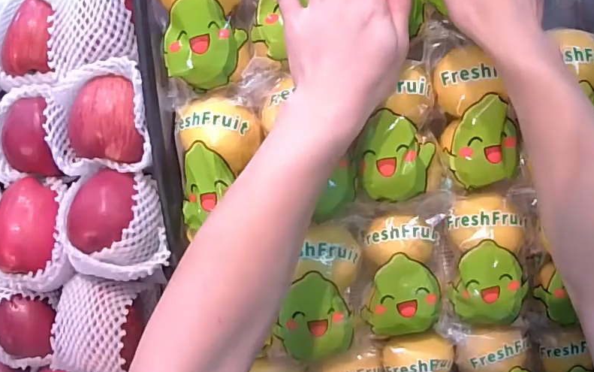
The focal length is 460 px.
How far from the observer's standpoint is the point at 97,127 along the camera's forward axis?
1.164 feet

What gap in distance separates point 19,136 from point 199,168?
0.595 ft

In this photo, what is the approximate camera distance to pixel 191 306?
25.3 cm

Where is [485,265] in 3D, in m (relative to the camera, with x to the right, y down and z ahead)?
(0.159, 0.068, 0.364)

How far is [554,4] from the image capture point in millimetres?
369

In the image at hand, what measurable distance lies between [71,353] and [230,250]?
206mm

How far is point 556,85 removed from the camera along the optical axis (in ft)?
0.843

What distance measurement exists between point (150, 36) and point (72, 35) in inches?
2.86

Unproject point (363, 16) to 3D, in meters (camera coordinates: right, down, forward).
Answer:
(0.047, -0.124, 0.318)

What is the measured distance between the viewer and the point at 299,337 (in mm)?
386

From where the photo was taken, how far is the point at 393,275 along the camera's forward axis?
0.383m

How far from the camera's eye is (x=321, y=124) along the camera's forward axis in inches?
11.95

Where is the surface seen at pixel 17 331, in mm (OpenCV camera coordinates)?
(-271, 139, 369)

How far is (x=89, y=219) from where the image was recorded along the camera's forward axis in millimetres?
349

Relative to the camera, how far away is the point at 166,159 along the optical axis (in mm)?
381
